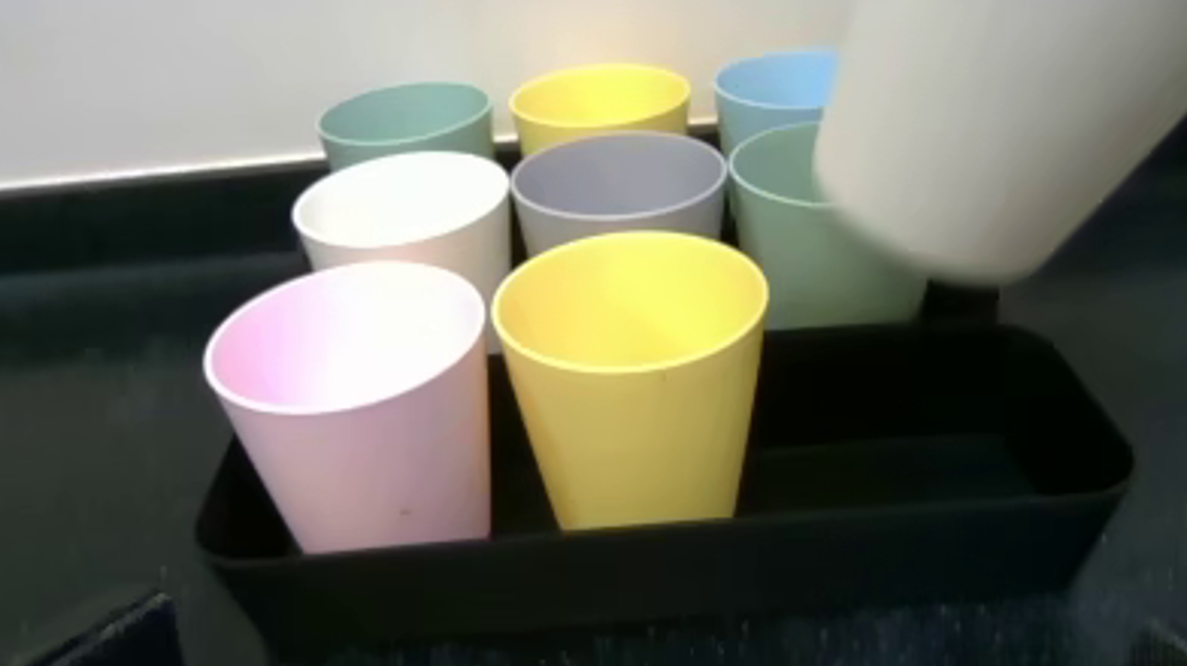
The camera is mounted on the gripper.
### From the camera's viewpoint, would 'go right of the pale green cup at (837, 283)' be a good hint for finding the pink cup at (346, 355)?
no

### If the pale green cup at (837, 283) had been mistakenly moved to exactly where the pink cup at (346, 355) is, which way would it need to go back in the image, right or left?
right

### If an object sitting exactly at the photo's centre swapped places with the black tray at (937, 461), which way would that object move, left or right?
right

